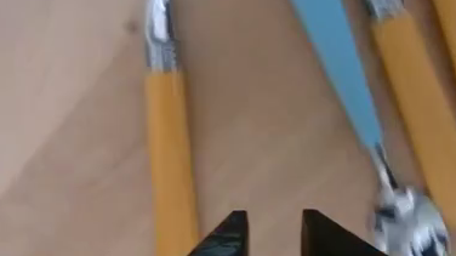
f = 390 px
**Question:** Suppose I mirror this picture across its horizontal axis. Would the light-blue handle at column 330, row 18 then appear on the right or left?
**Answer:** right

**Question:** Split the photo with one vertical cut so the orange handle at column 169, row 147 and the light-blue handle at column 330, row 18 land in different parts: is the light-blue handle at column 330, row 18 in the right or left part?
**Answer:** right

